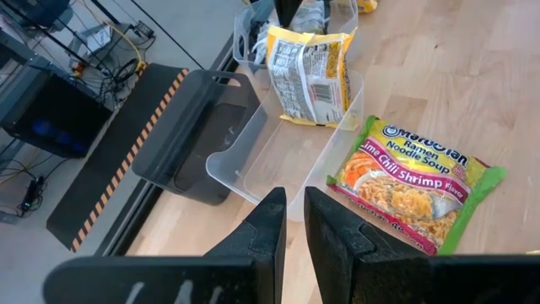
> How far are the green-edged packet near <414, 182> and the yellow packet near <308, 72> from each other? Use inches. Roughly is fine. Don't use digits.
Seven inches
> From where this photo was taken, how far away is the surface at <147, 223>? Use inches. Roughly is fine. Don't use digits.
Eighteen inches
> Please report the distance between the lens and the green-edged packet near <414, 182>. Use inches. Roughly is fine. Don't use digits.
Eleven inches
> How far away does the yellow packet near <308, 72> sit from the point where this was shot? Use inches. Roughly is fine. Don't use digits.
Thirteen inches
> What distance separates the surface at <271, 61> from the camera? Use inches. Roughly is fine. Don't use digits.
Fourteen inches
